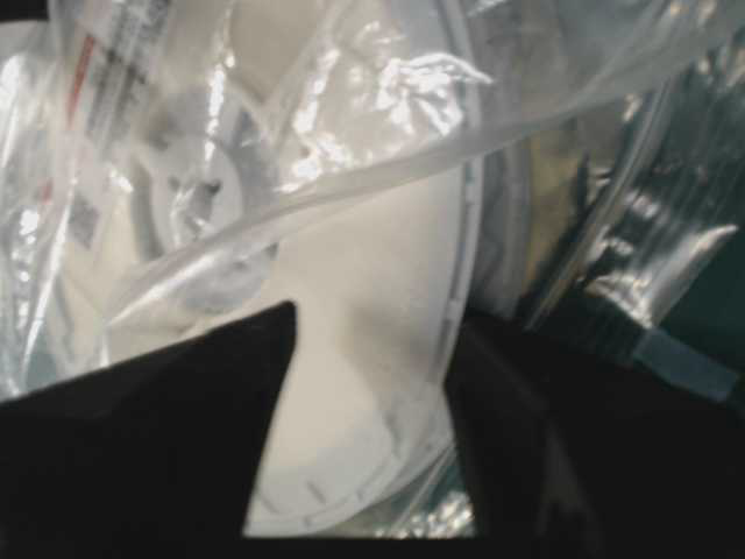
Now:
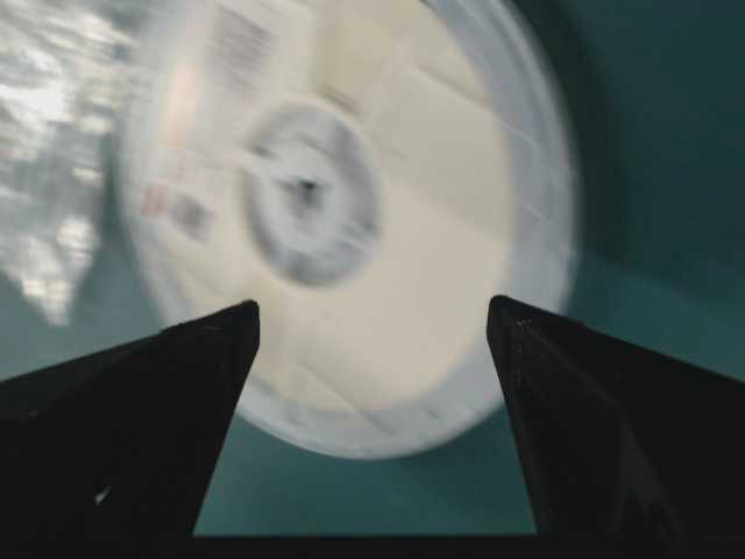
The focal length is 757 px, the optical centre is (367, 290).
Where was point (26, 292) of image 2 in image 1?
out of view
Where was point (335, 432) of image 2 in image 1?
out of view
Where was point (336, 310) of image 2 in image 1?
out of view
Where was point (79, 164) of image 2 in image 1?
out of view
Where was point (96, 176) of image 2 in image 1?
out of view
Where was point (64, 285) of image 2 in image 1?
out of view
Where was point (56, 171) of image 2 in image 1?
out of view
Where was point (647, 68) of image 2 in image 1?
out of view
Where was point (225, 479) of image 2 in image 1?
out of view
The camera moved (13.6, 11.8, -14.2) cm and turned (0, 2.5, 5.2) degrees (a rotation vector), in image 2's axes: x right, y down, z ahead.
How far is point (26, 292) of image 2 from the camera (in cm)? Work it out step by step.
Same point in image 1: out of view, so can't triangulate
Depth: about 35.1 cm
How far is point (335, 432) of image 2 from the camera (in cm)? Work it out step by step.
Same point in image 1: out of view, so can't triangulate
Depth: about 25.5 cm
